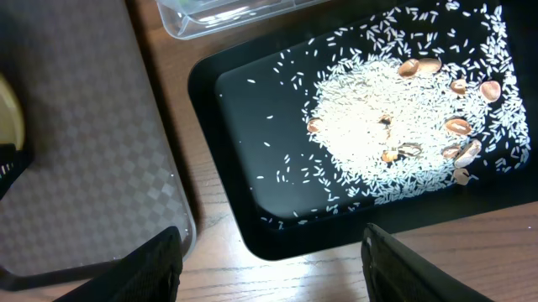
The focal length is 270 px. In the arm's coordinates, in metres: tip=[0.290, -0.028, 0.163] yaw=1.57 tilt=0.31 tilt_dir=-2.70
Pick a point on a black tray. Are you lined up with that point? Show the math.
Black tray: at (230, 117)
Where the gripper would land: (292, 160)
Error right in the image ~ -0.060 m
Error up in the image ~ 0.040 m
Image right, in the arm's axes = (cos(yaw), sin(yaw)) = (cos(1.57), sin(1.57)) = (0.001, 1.000)
Image up, in the arm's axes = (-sin(yaw), cos(yaw)) = (-1.000, 0.001)
Move = error right * image right + error up * image up = -0.060 * (0.001, 1.000) + 0.040 * (-1.000, 0.001) = (-0.040, -0.060) m
New position = tip + move = (0.290, -0.028) + (-0.040, -0.060) = (0.250, -0.088) m
Distance to move = sqrt((-0.040)**2 + (-0.060)**2) = 0.072 m
Lined up (within 0.02 m)? 0.072 >= 0.02, so no
